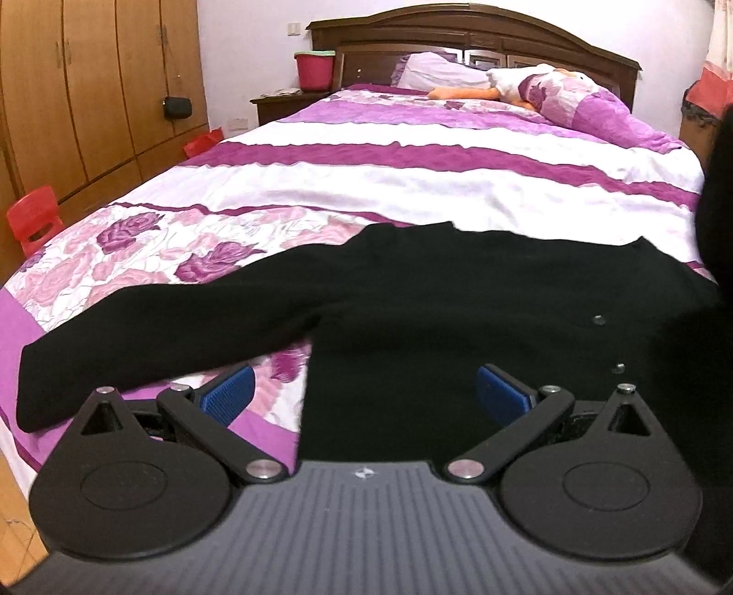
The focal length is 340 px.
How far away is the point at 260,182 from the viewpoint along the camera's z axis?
51.7 cm

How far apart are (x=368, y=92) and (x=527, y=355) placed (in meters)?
1.673

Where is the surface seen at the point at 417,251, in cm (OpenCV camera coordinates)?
(4.9, -3.6, 33.2)

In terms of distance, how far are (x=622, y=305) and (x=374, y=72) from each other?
1967 mm

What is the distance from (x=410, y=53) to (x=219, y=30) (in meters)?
1.431

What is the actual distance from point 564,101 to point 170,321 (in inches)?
49.49

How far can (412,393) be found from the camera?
20.1 centimetres

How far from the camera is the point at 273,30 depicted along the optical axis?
1778 millimetres

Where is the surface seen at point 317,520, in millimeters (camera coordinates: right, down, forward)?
(-8, 38, 47)

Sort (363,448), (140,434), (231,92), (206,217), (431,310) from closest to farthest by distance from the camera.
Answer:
(140,434) < (363,448) < (431,310) < (206,217) < (231,92)

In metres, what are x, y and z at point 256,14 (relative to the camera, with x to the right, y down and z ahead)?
(-0.755, -1.882, 1.710)

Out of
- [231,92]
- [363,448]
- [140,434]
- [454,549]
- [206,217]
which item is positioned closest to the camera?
[454,549]

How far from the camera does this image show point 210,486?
5.1 centimetres

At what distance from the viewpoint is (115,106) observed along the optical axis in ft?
4.448

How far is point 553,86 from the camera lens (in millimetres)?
932

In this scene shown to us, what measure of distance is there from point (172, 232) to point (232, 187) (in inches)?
5.55

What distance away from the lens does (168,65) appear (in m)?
1.651

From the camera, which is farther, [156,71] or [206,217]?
[156,71]

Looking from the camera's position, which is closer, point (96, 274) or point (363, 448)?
point (363, 448)

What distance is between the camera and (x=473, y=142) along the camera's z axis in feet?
2.278

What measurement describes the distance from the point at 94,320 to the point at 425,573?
0.332 meters

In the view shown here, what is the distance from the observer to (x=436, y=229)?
370mm
